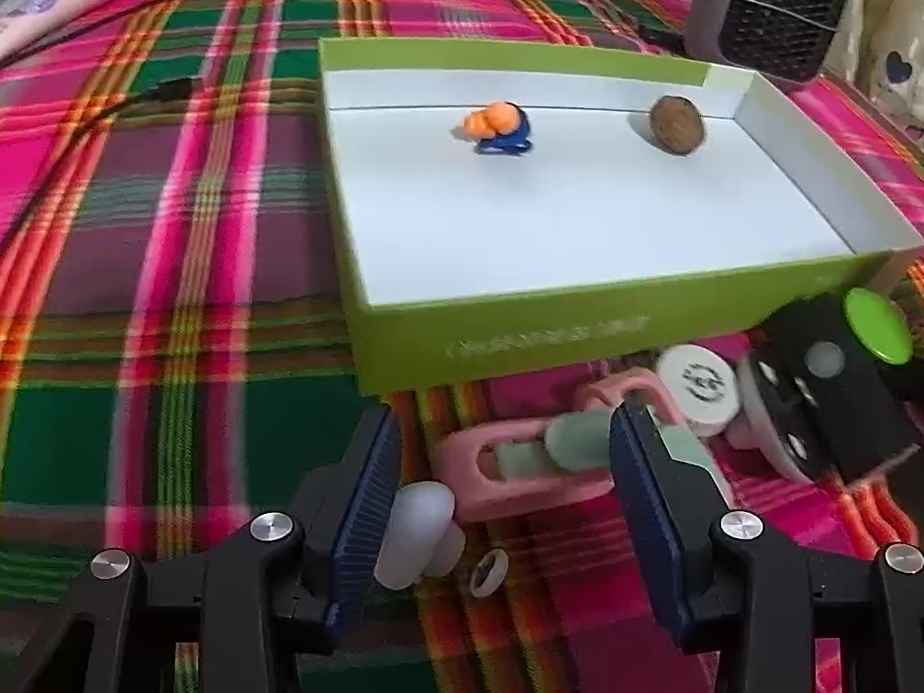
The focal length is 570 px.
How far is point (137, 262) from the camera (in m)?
0.158
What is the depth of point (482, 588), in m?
0.116
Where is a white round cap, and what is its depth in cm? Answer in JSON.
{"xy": [697, 376], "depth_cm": 15.0}
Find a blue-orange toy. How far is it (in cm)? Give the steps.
Position in the image: (498, 128)
Endpoints: (462, 128), (529, 128)
Apparent size = 529 - 462 = 67 px
Real size ≈ 2.8 cm
Depth = focal length · real size / apparent size = 570 · 2.8 / 67 = 23.8 cm
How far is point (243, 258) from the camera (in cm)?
16.9
